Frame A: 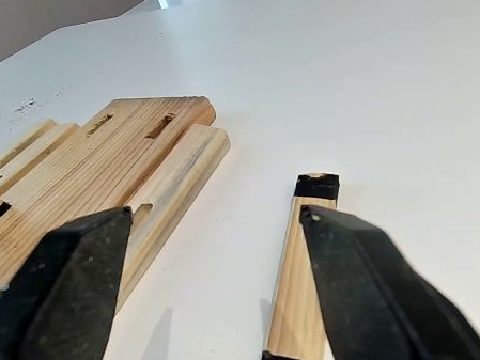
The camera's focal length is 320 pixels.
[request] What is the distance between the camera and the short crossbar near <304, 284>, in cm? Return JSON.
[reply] {"answer_cm": 15.0}
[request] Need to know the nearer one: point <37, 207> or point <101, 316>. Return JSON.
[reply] {"answer": "point <101, 316>"}
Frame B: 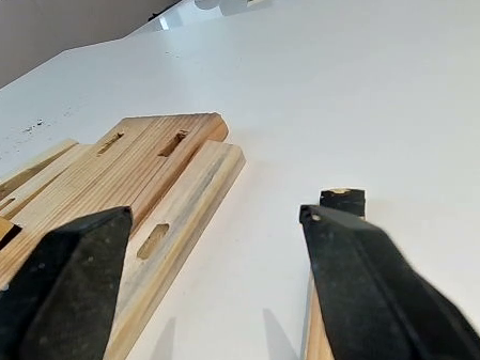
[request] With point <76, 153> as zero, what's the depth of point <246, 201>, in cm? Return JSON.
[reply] {"answer_cm": -9.1}
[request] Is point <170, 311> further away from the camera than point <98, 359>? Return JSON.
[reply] {"answer": true}
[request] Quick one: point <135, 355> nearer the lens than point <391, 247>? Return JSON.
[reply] {"answer": false}
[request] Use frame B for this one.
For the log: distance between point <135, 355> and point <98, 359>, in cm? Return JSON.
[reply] {"answer_cm": 10.3}
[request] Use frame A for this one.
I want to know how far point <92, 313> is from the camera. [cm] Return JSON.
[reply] {"answer_cm": 7.2}
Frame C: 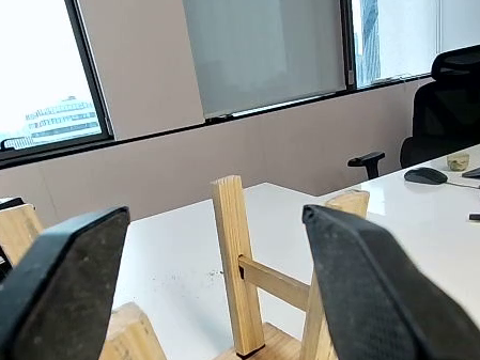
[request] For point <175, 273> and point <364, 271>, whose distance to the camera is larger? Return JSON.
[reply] {"answer": "point <175, 273>"}
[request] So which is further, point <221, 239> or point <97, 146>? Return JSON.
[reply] {"answer": "point <97, 146>"}
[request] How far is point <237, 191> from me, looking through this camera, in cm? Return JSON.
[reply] {"answer_cm": 33.9}
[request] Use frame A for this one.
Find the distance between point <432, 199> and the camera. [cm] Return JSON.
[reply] {"answer_cm": 18.1}
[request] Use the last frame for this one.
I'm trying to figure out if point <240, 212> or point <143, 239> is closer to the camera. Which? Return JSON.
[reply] {"answer": "point <240, 212>"}
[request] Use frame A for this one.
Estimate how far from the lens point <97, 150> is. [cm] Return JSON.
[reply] {"answer_cm": 27.7}
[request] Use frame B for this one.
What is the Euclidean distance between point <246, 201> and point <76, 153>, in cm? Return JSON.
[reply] {"answer_cm": 19.6}
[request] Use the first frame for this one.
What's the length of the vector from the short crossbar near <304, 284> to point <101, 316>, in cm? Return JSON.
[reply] {"answer_cm": 9.8}
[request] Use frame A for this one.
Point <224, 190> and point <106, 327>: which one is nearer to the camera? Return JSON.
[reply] {"answer": "point <106, 327>"}
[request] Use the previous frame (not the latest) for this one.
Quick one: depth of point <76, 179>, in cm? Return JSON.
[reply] {"answer_cm": 27.3}
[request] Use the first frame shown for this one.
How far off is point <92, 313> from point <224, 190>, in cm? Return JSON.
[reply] {"answer_cm": 16.6}
